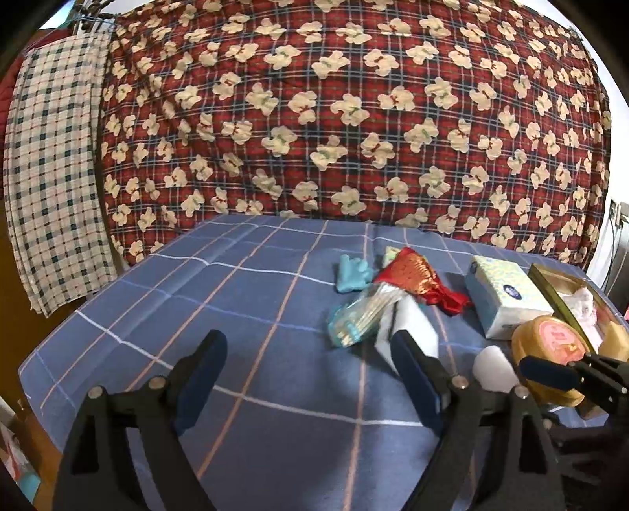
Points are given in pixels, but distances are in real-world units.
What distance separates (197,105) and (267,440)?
24.93 inches

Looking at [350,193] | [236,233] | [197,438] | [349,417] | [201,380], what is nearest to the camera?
[201,380]

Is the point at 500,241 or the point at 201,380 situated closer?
the point at 201,380

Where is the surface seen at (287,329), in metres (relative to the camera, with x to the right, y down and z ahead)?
(-0.020, 0.059, 0.230)

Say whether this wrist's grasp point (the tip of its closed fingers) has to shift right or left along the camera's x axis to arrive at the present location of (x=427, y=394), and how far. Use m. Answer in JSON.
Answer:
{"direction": "right", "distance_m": 0.043}

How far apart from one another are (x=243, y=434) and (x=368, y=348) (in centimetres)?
13.2

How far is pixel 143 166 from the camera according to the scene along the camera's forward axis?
54.9 centimetres

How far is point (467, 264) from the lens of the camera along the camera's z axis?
0.378 metres

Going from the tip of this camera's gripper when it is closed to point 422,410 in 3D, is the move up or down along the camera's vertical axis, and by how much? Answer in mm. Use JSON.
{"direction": "down", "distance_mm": 17}

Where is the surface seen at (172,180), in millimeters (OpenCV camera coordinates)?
(-385, -252, 575)

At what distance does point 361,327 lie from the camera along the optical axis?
0.637ft

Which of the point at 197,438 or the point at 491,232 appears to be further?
the point at 491,232

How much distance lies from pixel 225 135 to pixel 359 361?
20.66 inches

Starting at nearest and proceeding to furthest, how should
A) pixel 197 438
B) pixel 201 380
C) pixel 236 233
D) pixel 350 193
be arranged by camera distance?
pixel 201 380 < pixel 197 438 < pixel 236 233 < pixel 350 193

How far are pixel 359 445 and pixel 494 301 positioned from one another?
208 millimetres

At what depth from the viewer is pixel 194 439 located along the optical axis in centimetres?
11.9

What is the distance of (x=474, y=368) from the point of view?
0.166 meters

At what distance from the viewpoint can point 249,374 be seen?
7.06 inches

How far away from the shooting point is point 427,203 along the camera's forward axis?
18.81 inches

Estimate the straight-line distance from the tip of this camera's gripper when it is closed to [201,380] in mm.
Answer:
66

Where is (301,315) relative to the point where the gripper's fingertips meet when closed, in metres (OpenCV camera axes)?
(-0.006, 0.014, 0.120)

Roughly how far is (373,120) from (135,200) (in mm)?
709

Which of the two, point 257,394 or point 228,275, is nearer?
point 257,394

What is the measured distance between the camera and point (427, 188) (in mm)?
459

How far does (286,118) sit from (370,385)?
0.492m

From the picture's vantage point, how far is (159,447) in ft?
0.134

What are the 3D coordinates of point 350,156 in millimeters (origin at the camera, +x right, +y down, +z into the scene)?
(88, -234, 455)
